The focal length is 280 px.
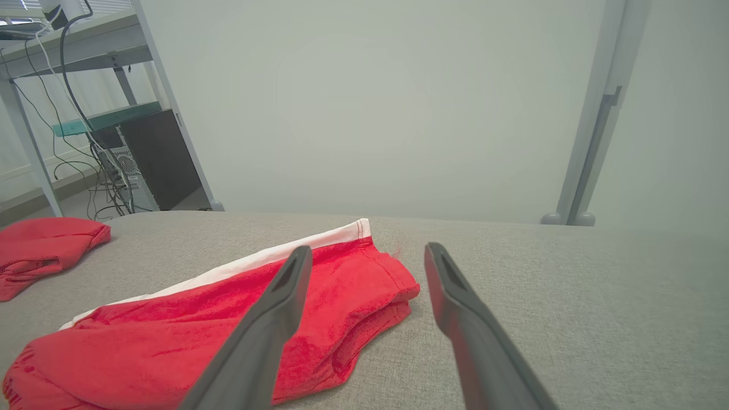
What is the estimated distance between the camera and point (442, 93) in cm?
56.0

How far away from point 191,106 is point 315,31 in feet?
1.31

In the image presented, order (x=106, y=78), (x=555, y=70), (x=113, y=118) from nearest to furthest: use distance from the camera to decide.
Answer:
(x=555, y=70)
(x=113, y=118)
(x=106, y=78)

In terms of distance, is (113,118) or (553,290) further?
(113,118)

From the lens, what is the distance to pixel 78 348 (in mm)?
178

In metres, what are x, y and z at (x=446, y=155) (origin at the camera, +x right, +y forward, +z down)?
(0.183, 0.622, -0.164)

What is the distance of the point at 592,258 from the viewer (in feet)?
0.96

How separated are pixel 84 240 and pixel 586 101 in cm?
85.9

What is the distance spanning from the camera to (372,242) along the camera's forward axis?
0.35 metres

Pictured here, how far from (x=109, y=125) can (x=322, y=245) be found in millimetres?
1370

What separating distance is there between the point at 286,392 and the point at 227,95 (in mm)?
724

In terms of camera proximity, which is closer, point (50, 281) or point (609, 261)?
point (609, 261)

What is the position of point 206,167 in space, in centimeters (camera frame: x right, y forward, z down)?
(-46.5, 82.1, -18.2)

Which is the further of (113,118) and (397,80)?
(113,118)

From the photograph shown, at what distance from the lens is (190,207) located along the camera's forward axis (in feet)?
4.87

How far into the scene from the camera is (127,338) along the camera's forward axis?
187 millimetres

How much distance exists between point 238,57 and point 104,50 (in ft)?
1.70

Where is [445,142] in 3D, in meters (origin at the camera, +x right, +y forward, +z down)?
(0.176, 0.607, -0.189)

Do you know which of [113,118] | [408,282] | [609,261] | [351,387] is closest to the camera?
[351,387]

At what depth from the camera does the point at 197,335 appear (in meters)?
0.20

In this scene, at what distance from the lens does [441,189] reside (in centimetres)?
66.6

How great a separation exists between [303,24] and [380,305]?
0.60 metres

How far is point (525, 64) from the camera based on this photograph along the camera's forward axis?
0.50m
